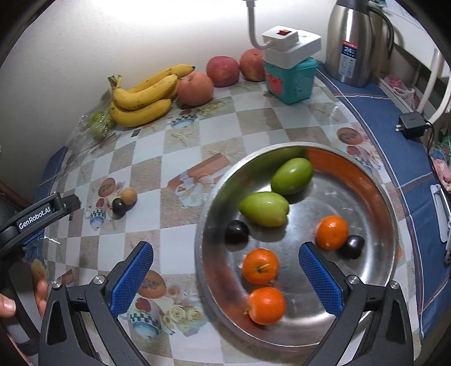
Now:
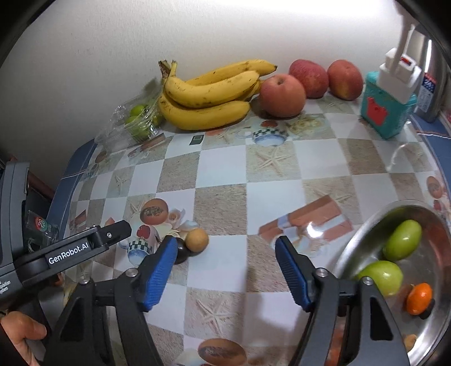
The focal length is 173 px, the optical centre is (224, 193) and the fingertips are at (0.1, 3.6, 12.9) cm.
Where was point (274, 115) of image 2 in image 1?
[190, 104]
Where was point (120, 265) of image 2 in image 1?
[85, 232]
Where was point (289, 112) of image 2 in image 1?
[198, 100]
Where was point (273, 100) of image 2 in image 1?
[184, 94]
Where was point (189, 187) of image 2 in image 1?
[128, 165]
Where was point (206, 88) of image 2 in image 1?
[139, 94]
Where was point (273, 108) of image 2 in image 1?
[186, 99]
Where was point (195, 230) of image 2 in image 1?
[127, 189]
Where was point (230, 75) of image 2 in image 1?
[157, 81]
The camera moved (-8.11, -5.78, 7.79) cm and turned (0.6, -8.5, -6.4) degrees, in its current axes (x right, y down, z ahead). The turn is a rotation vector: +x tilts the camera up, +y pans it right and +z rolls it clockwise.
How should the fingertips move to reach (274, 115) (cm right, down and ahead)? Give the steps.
Match in image 1: (190, 104)
Lens distortion: too large to triangulate
Depth by eye ≈ 23.8 cm
Right of the camera ≈ 7.6 cm
Down from the camera ≈ -12.1 cm
Offset = (right, down, depth) − fingertips = (7.6, -12.1, 23.8) − (0.1, 3.6, 12.9) = (7.5, -15.7, 10.9) cm
If I closed now, would that point be between the fingertips? no
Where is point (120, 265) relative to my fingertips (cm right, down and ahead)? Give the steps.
Match in image 1: (85, 232)
Lens distortion: too large to triangulate
Depth by eye ≈ 20.8 cm
Right of the camera ≈ -15.5 cm
Down from the camera ≈ 10.7 cm
Offset = (right, down, depth) − fingertips = (-15.5, 10.7, 20.8) − (0.1, 3.6, 12.9) = (-15.6, 7.1, 7.9) cm
If I closed now, would that point be between the fingertips? no
